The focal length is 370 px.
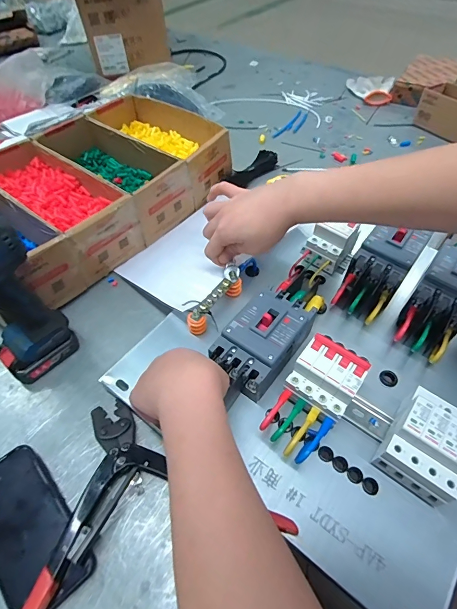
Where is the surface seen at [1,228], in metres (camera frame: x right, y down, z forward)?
(-0.239, -0.080, 0.390)

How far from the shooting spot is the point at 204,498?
9.53 inches

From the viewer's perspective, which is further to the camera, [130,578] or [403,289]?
[403,289]

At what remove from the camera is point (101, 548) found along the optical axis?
382 millimetres

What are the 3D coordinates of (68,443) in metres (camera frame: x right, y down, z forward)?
(-0.196, 0.171, 0.453)

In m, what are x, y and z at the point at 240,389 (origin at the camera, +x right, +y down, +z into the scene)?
(0.015, 0.106, 0.460)

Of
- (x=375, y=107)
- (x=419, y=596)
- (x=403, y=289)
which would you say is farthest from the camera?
(x=375, y=107)

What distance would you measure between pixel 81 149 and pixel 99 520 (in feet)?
2.309

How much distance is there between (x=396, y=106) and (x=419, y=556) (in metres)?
1.044

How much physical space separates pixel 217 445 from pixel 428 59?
126.3 cm

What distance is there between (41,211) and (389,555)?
0.667 meters

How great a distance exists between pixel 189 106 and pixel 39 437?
2.797 ft

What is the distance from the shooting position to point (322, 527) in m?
0.374

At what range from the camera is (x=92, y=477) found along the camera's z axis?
424 mm

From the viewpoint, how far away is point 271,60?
1.234m

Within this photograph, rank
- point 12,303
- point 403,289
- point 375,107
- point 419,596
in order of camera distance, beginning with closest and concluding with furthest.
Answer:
point 419,596, point 12,303, point 403,289, point 375,107

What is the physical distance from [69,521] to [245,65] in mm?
1345

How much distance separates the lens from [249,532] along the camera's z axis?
0.769ft

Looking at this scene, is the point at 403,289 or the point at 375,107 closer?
the point at 403,289

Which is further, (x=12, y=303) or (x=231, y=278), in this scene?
(x=231, y=278)

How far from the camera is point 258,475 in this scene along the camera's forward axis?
0.402m

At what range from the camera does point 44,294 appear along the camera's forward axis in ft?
1.801

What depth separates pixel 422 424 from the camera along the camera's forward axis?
1.200 feet
